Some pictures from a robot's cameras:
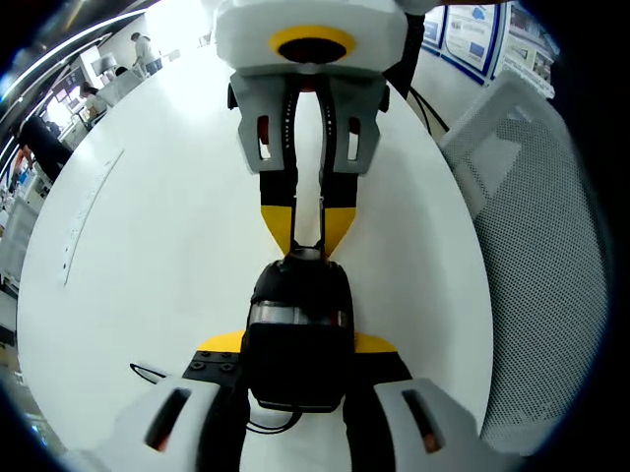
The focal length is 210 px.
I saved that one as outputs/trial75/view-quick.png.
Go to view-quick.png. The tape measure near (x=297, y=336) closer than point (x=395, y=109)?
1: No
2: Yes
2: Yes
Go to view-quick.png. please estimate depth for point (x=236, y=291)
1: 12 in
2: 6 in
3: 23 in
2: 6 in
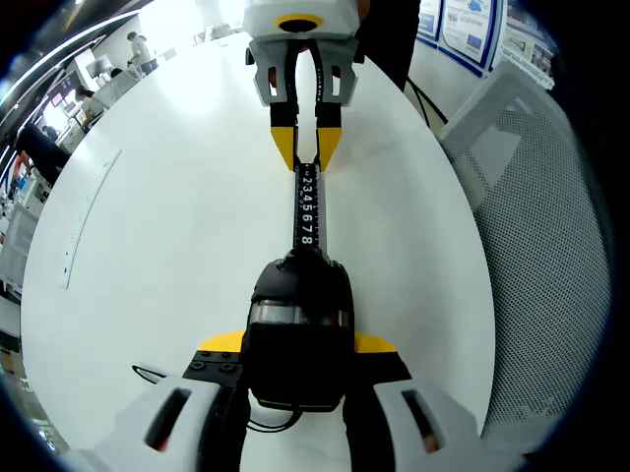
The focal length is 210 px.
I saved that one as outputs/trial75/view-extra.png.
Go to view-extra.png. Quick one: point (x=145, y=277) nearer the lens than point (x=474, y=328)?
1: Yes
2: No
2: No
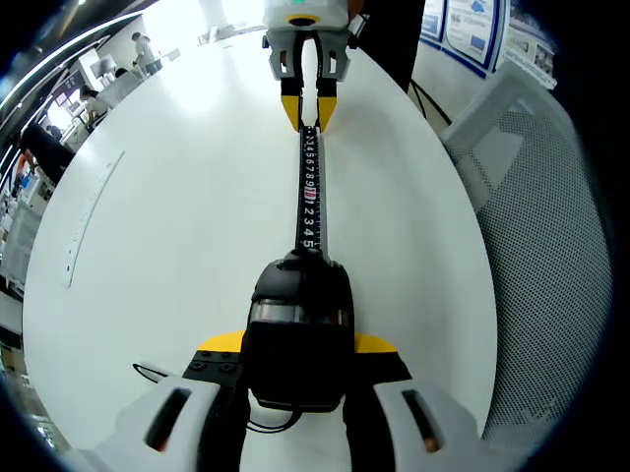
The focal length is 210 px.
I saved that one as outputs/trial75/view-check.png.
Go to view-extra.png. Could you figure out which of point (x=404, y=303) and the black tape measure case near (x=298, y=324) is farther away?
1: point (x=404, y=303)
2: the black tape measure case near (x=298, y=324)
1: point (x=404, y=303)
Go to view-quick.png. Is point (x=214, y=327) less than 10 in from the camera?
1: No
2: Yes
2: Yes
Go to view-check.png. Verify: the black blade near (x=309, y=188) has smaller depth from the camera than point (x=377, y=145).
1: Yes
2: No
1: Yes
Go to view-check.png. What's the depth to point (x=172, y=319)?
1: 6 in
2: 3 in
1: 6 in
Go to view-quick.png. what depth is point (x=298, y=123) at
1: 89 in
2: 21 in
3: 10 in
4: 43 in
3: 10 in
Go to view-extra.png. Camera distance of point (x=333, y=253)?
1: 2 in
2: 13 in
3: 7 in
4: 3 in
3: 7 in
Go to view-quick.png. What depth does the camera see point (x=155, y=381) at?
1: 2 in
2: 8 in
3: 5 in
3: 5 in
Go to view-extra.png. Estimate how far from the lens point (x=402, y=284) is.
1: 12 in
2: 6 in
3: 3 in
2: 6 in
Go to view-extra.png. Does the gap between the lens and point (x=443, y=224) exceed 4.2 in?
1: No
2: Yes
2: Yes
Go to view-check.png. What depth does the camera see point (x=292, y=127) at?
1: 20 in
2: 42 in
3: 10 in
3: 10 in
